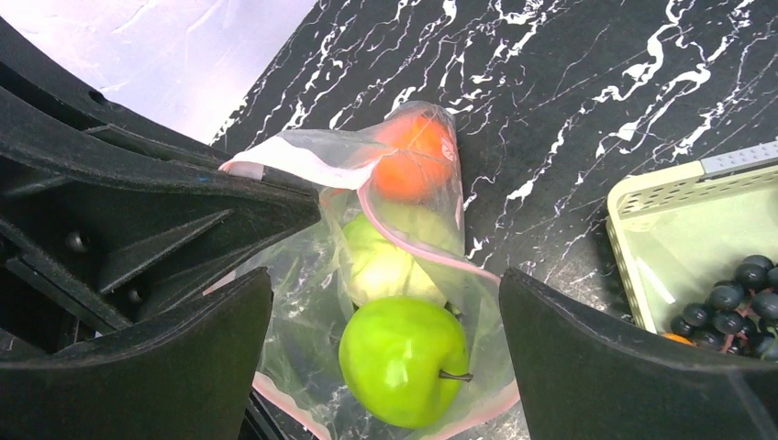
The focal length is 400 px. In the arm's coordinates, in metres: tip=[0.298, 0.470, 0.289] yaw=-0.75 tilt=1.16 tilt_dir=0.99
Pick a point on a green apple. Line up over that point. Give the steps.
Green apple: pixel (404, 357)
Where the gripper would land: (485, 306)
Gap right in the picture ≈ -0.020 m
Gap up in the picture ≈ -0.035 m
Picture right, in the arm's axes = (cos(yaw), sin(yaw)) = (cos(-0.75), sin(-0.75)) = (0.732, -0.682)
Picture up, in the arm's axes = (-sin(yaw), cos(yaw)) = (0.682, 0.732)
Move = gap right × picture right + gap up × picture up = -0.020 × (0.732, -0.682) + (-0.035) × (0.682, 0.732) = (-0.039, -0.012) m
Target = tip + move = (0.298, 0.470) + (-0.039, -0.012) = (0.259, 0.458) m
Length of the move = √((-0.039)² + (-0.012)²) = 0.041 m
Lined up before the move (within 0.02 m)? 0.041 ≥ 0.02, so no
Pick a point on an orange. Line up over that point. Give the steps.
Orange: pixel (414, 171)
Where the gripper would land: (485, 306)
Gap right in the picture ≈ -0.032 m
Gap up in the picture ≈ 0.102 m
Picture right, in the arm's axes = (cos(yaw), sin(yaw)) = (cos(-0.75), sin(-0.75)) = (0.732, -0.682)
Picture up, in the arm's axes = (-sin(yaw), cos(yaw)) = (0.682, 0.732)
Move = gap right × picture right + gap up × picture up = -0.032 × (0.732, -0.682) + 0.102 × (0.682, 0.732) = (0.046, 0.096) m
Target = tip + move = (0.298, 0.470) + (0.046, 0.096) = (0.344, 0.566) m
Length of the move = √(0.046² + 0.096²) = 0.106 m
Lined up before the move (within 0.02 m)? 0.106 ≥ 0.02, so no
